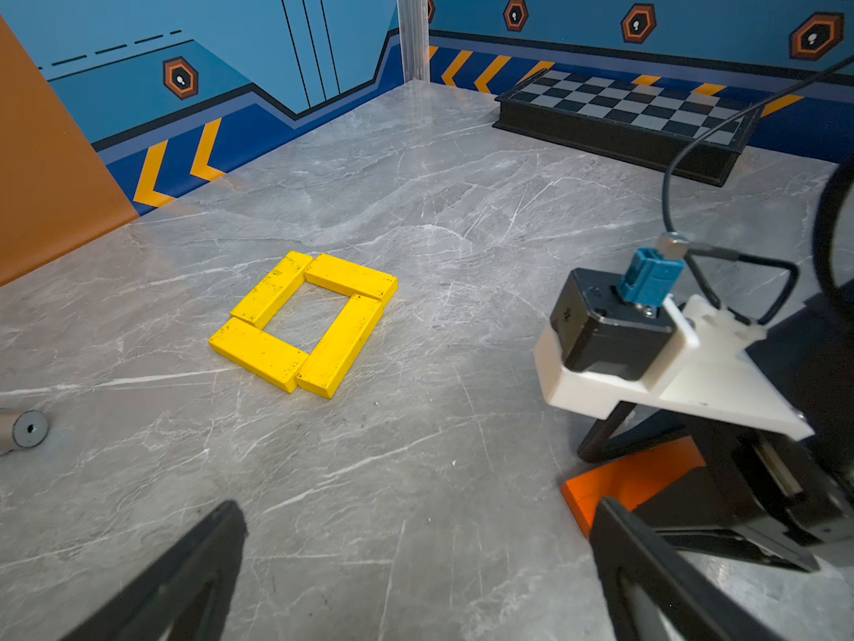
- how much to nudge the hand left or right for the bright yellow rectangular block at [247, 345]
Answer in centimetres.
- For the bright yellow rectangular block at [247, 345]: 14.4 cm left.
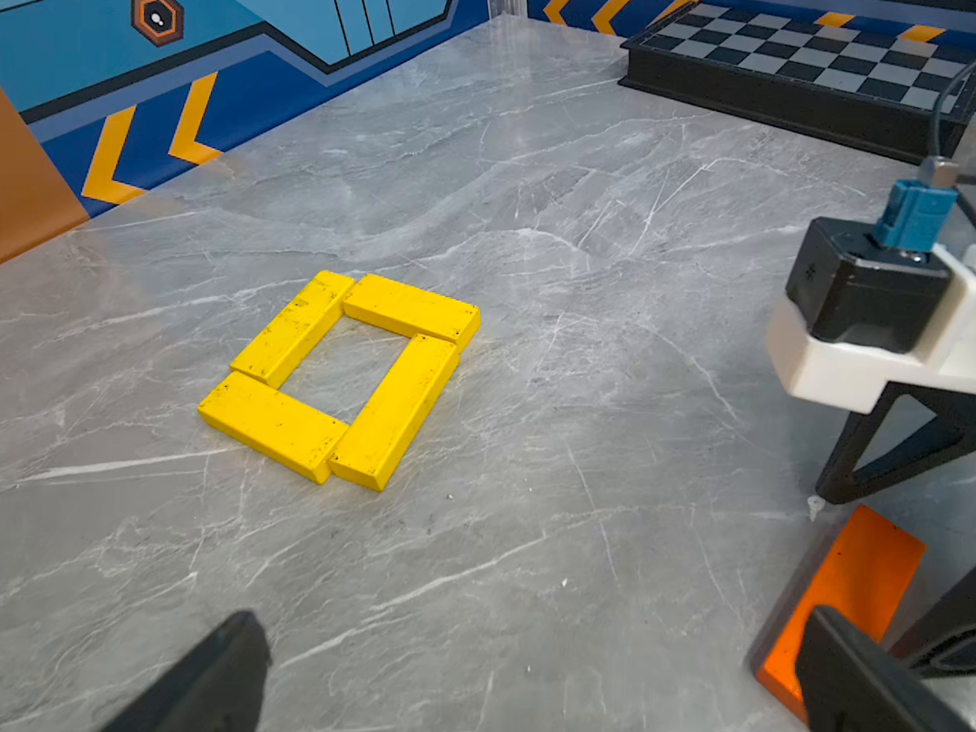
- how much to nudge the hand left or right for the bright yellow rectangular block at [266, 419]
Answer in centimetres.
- For the bright yellow rectangular block at [266, 419]: 14.9 cm left.
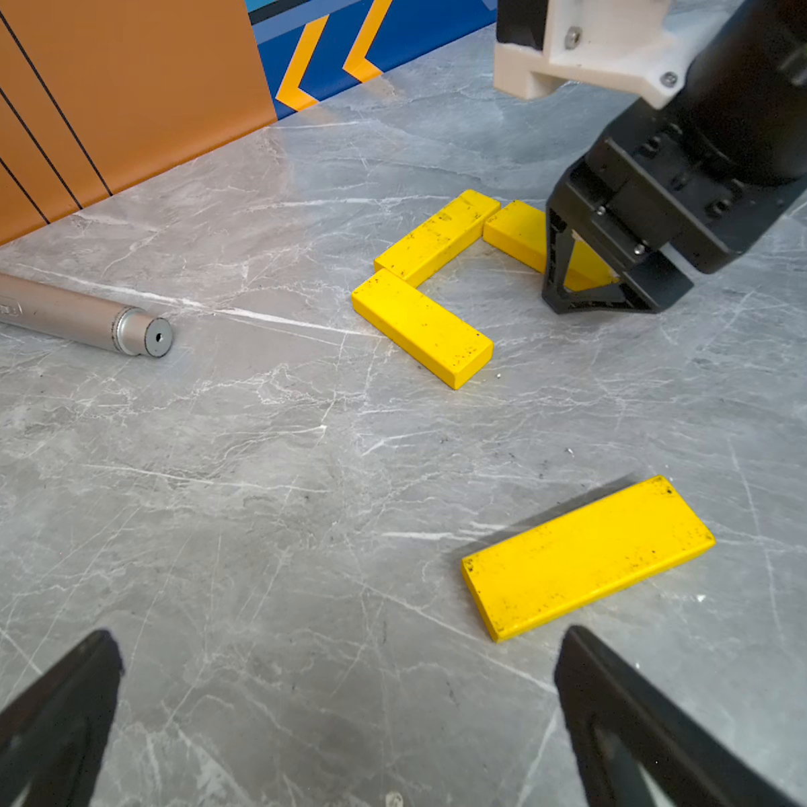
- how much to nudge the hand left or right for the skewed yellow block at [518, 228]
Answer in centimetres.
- For the skewed yellow block at [518, 228]: 11.3 cm right.
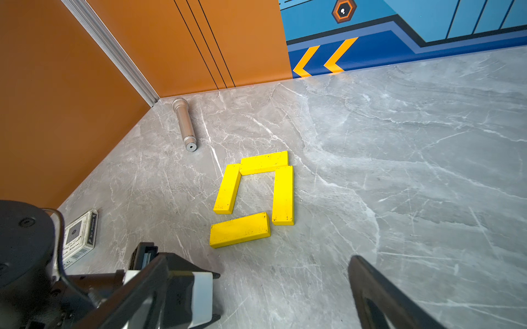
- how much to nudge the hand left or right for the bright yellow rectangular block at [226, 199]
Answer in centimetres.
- For the bright yellow rectangular block at [226, 199]: 5.6 cm left.
